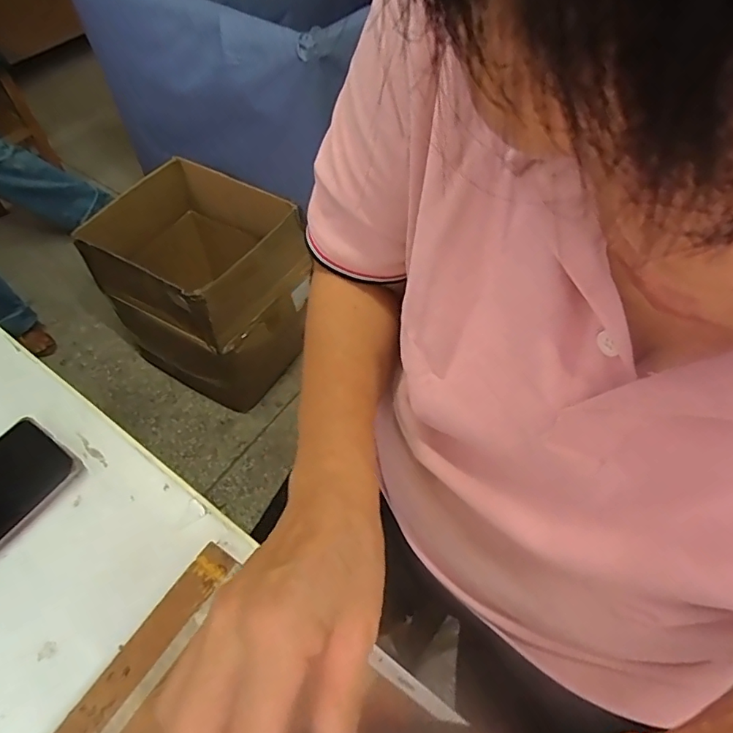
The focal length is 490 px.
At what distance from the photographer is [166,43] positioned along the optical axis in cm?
105.2

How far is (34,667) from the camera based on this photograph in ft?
1.004

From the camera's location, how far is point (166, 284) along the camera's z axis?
948 millimetres

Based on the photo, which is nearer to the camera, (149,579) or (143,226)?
(149,579)

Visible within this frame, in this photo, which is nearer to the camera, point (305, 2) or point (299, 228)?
point (299, 228)

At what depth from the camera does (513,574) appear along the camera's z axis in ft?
1.059

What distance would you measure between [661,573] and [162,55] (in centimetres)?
128.6

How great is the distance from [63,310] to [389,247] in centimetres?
155.6

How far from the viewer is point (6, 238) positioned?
149.0 cm

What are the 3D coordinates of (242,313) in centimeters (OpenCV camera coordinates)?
(-28.3, -12.1, 108.7)

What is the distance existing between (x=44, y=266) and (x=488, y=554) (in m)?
1.614

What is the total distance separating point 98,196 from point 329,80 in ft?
3.945

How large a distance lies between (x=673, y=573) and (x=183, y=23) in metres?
1.250

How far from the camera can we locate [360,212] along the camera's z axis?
29.0 cm

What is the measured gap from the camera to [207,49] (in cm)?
96.7

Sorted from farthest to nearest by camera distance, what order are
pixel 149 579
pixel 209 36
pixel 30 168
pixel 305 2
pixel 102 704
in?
pixel 305 2 → pixel 30 168 → pixel 209 36 → pixel 149 579 → pixel 102 704

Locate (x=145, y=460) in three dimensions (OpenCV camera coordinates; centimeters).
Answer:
(-18.0, 7.6, 38.8)

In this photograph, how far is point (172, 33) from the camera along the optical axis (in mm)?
1037

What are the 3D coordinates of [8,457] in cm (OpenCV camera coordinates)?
(-28.6, 7.2, 37.4)

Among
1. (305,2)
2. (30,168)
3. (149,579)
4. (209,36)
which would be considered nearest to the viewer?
(149,579)

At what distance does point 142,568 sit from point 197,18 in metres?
1.066

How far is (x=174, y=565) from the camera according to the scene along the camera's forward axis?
1.142ft

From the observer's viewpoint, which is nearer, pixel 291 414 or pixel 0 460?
pixel 0 460
